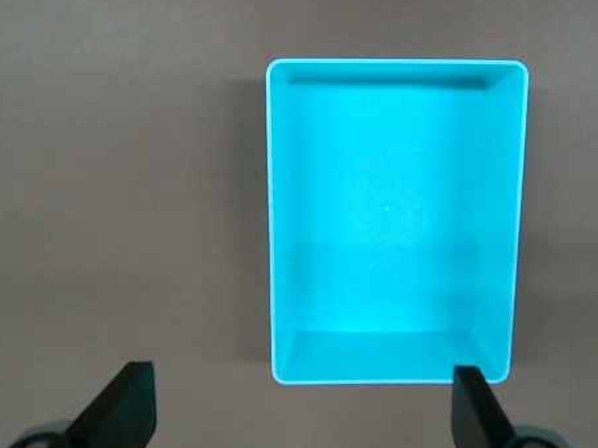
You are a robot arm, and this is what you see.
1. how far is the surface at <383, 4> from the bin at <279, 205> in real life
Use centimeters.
Approximately 24 cm.
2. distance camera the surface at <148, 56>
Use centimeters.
Approximately 56 cm.
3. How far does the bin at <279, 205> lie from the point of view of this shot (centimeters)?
Approximately 52 cm.
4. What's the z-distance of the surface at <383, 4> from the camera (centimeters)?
Approximately 53 cm.
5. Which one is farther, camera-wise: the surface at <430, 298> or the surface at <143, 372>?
The surface at <430, 298>.
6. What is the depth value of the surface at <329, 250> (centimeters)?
Approximately 59 cm.
